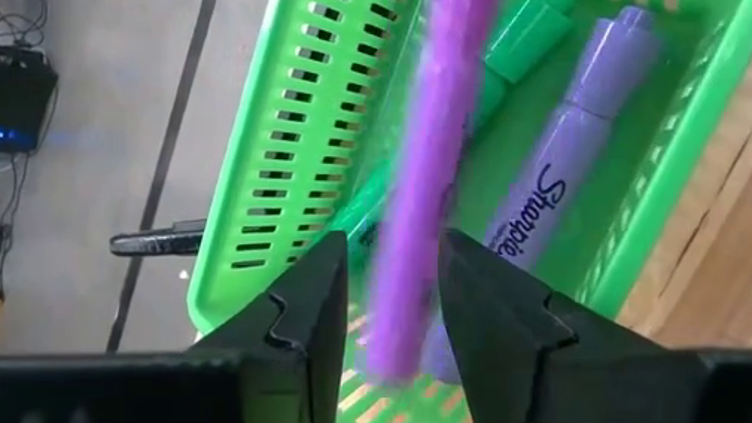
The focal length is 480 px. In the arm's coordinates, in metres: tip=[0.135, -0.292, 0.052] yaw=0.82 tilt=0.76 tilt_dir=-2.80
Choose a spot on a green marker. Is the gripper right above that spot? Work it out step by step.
Green marker: pixel (520, 39)
Going straight down, the gripper lands at: (487, 222)
Error right in the picture ≈ 0.008 m
Error up in the picture ≈ 0.054 m
Picture right, in the arm's axes = (cos(yaw), sin(yaw)) = (cos(0.82), sin(0.82)) = (0.682, 0.731)
Picture up, in the arm's axes = (-sin(yaw), cos(yaw)) = (-0.731, 0.682)
Move = error right × picture right + error up × picture up = 0.008 × (0.682, 0.731) + 0.054 × (-0.731, 0.682) = (-0.034, 0.043) m
New position = tip + move = (0.135, -0.292) + (-0.034, 0.043) = (0.101, -0.249) m
Length of the move = √((-0.034)² + 0.043²) = 0.055 m
Lined up (within 0.02 m)? 0.055 ≥ 0.02, so no
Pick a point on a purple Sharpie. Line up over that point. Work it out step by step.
Purple Sharpie: pixel (556, 163)
Going straight down, the gripper lands at: (487, 222)
Error right in the picture ≈ 0.019 m
Error up in the picture ≈ 0.018 m
Picture right, in the arm's axes = (cos(yaw), sin(yaw)) = (cos(0.82), sin(0.82)) = (0.682, 0.731)
Picture up, in the arm's axes = (-sin(yaw), cos(yaw)) = (-0.731, 0.682)
Move = error right × picture right + error up × picture up = 0.019 × (0.682, 0.731) + 0.018 × (-0.731, 0.682) = (0.000, 0.026) m
New position = tip + move = (0.135, -0.292) + (0.000, 0.026) = (0.135, -0.266) m
Length of the move = √(0.000² + 0.026²) = 0.026 m
Lined up to begin with (within 0.02 m)? 0.026 ≥ 0.02, so no
